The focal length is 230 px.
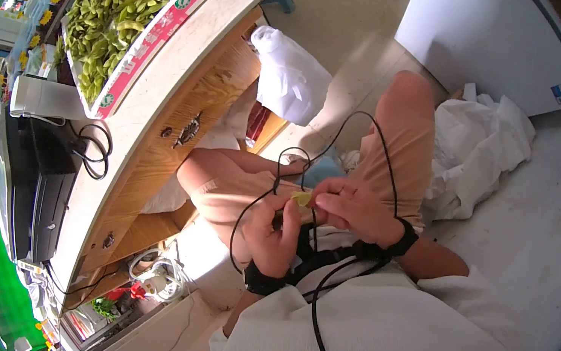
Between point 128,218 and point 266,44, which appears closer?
point 266,44

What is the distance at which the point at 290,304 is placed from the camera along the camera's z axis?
0.297 metres

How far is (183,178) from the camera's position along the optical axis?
56.4cm

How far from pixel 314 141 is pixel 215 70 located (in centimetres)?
75.0

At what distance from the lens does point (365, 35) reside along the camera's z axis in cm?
98.6

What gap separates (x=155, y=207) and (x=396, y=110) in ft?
3.268

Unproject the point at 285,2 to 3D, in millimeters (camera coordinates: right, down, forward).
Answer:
(48, -883, 946)

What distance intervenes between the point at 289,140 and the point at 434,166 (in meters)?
0.669

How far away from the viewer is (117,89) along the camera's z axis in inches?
11.25

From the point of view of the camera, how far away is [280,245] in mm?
286

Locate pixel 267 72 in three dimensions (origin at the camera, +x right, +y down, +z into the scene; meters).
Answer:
(-0.024, -0.208, 0.438)

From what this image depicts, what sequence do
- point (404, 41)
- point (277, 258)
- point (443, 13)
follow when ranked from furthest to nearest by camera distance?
1. point (404, 41)
2. point (443, 13)
3. point (277, 258)

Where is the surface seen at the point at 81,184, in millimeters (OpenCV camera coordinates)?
(-422, 26, 359)

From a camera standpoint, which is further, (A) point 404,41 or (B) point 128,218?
(A) point 404,41

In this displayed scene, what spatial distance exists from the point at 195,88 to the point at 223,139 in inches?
24.79

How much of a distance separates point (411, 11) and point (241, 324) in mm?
1077

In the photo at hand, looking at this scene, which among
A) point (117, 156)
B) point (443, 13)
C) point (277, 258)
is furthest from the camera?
point (443, 13)

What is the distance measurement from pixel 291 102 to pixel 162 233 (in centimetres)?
89.6

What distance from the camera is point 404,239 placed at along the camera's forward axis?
0.937 feet

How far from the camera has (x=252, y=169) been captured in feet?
1.984

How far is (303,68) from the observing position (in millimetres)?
479

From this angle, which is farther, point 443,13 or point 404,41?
point 404,41

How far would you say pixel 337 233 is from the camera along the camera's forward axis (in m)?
0.434
